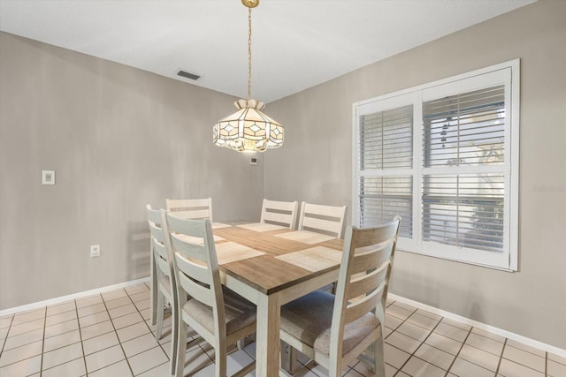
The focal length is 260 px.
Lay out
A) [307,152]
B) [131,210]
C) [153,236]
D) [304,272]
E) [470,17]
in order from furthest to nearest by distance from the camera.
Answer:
[307,152] > [131,210] > [470,17] > [153,236] > [304,272]

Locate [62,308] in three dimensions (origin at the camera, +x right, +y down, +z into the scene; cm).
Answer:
(-187, 102, 217)

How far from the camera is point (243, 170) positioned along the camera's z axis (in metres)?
3.62

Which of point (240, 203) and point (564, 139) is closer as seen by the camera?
point (564, 139)

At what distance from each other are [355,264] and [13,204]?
2.70 metres

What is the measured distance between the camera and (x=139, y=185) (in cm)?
271

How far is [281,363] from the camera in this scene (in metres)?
1.50

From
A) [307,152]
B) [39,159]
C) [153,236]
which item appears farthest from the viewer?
[307,152]

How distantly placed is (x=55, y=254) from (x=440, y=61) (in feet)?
12.1

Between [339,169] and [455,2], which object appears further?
[339,169]

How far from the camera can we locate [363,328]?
46.3 inches

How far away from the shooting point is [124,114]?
2.61 meters

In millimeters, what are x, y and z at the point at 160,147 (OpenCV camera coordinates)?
(-1364, -463, 2854)

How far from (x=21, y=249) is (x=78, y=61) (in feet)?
5.62

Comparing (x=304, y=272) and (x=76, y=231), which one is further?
(x=76, y=231)

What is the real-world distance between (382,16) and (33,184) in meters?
3.08

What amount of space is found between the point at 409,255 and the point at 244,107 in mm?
1884

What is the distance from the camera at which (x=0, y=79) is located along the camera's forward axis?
6.64 ft

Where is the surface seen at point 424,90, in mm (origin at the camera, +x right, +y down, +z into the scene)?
(1206, -840, 2191)

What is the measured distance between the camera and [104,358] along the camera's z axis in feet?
5.06

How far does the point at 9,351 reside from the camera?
160 cm

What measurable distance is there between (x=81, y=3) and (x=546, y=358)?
3.78 meters

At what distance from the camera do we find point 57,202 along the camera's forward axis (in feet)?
7.45
